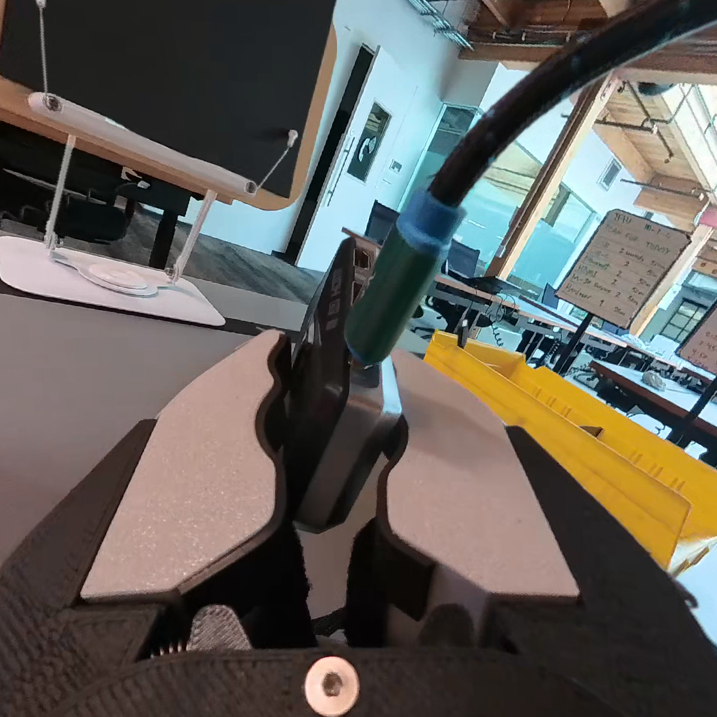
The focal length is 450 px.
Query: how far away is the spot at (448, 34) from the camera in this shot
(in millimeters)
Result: 5202mm
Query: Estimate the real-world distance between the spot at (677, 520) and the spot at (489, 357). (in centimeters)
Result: 29.8cm
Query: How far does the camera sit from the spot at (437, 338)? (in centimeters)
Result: 50.7cm
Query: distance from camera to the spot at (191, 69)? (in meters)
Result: 0.453m
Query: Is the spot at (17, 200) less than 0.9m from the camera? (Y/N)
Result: N
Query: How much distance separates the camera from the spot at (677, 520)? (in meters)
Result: 0.329m
